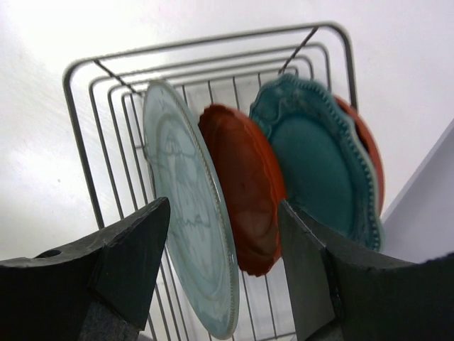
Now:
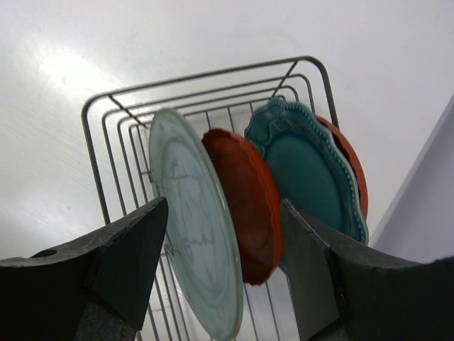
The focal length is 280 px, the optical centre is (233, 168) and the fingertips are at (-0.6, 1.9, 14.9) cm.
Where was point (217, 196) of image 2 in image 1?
[212, 187]
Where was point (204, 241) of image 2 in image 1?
[200, 226]
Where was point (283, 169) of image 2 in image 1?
[291, 152]
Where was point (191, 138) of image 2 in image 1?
[186, 119]
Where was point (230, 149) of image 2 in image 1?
[233, 126]
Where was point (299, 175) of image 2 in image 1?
[308, 162]
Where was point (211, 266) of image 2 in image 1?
[207, 254]
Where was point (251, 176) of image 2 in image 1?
[254, 158]
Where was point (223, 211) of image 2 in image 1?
[218, 204]
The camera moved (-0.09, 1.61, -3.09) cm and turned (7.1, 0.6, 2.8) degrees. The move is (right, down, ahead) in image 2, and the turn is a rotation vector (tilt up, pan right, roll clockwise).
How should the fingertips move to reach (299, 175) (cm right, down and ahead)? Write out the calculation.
In image 1: (308, 162)
Lens distortion: small
With the camera's turn undone = (308, 162) rotated by (-7.1, -0.6, -2.8) degrees = (306, 193)
Parallax in y = 193 − 175 = 18 px
Pixels from centre = 193 − 168 = 25 px
Depth = (focal length × move down − pixels from centre × move ahead) ÷ parallax = (280 × 1.61 − 25 × (-3.09)) ÷ 18 = (450.8 − (-77.25)) ÷ 18 = 528.05 ÷ 18 = 29.3 cm
Right of the camera = (x − centre x) × depth ÷ focal length = (299 − 233) × 29.3 ÷ 280 = 6.9 cm
Down from the camera = (y − centre y) × depth ÷ focal length = (175 − 168) × 29.3 ÷ 280 = 0.7 cm
From the fingertips = (right, down, depth) − fingertips = (6.9, 0.7, 29.3) − (-0.6, 1.9, 14.9) = (7.5, -1.2, 14.4) cm
Between the fingers? no
